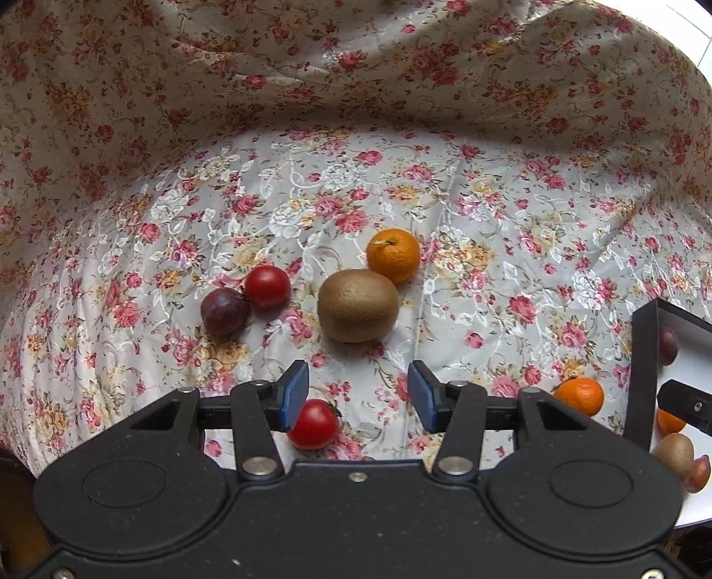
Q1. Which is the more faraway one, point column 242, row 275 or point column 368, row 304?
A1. point column 242, row 275

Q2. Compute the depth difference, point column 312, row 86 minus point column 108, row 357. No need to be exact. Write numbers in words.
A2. eight centimetres

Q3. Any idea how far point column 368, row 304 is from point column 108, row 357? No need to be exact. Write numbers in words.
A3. twenty-three centimetres

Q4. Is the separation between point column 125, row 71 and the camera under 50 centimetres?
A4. yes

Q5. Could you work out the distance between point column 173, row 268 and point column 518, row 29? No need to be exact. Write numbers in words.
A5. forty-one centimetres

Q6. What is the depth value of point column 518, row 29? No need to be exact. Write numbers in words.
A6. twenty-three centimetres

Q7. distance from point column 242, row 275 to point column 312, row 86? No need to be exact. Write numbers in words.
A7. twenty-one centimetres

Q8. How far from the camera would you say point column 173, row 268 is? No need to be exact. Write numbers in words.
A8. twenty-seven centimetres

